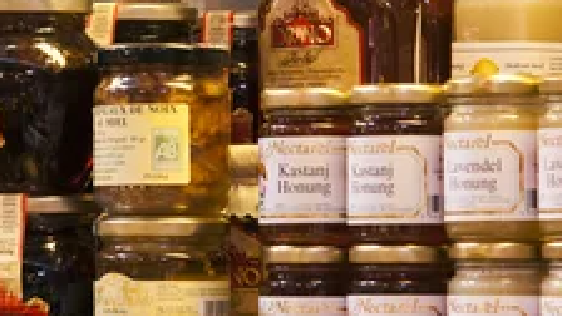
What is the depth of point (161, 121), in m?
1.582
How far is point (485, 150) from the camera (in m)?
1.509
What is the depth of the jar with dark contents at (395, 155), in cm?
153.6
